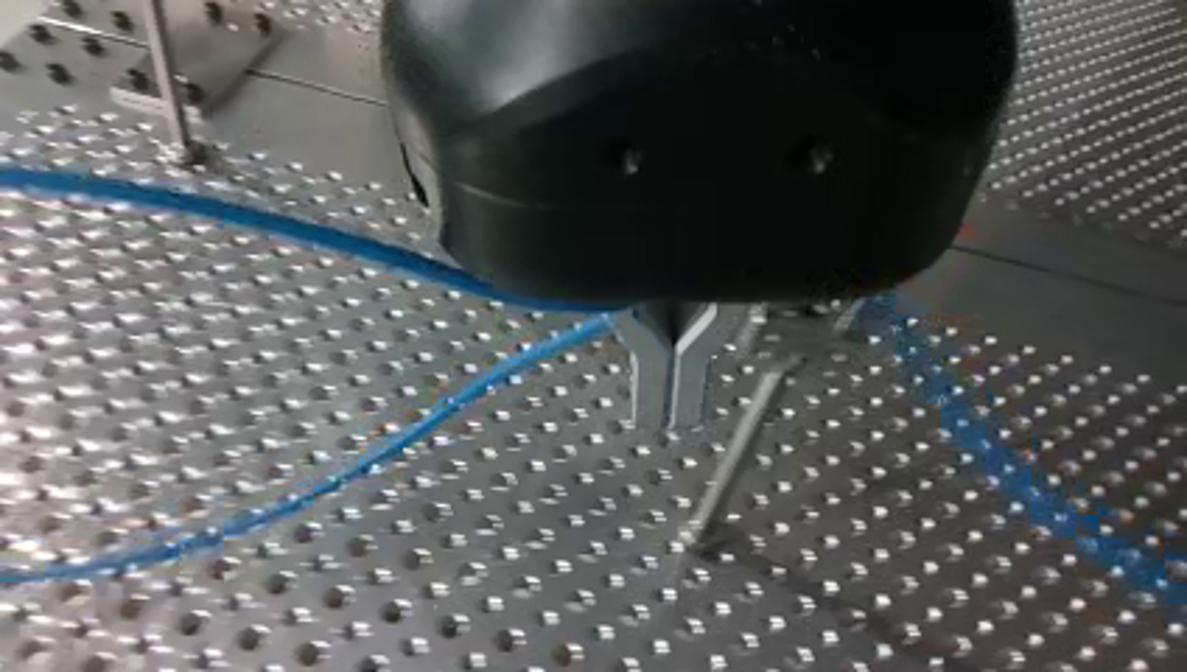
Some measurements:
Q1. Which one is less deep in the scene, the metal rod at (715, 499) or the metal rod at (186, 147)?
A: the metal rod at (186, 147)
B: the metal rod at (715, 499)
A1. B

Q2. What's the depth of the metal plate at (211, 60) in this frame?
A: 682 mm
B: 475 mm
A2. B

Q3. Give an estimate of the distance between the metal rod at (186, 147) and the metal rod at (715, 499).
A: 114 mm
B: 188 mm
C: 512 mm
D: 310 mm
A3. D

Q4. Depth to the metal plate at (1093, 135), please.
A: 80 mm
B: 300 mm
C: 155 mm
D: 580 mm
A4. D

